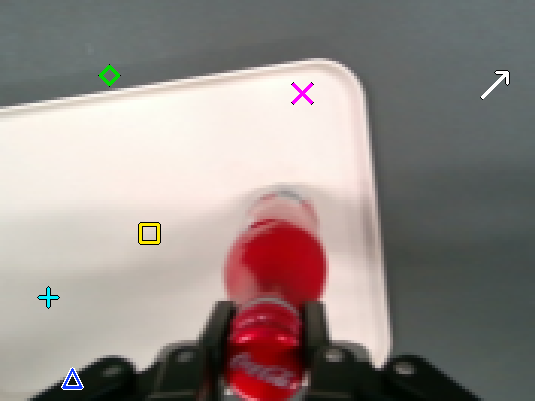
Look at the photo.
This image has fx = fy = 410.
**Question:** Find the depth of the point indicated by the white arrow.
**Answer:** 290 millimeters

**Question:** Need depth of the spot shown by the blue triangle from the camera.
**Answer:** 106 millimeters

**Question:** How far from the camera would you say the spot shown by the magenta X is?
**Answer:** 300 millimeters

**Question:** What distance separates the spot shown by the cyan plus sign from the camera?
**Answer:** 351 millimeters

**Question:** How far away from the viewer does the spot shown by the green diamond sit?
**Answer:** 308 millimeters

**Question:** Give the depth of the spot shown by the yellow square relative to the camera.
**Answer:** 332 millimeters

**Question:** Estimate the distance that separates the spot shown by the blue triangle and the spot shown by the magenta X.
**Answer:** 243 millimeters

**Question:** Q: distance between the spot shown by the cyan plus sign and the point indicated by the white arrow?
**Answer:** 409 millimeters

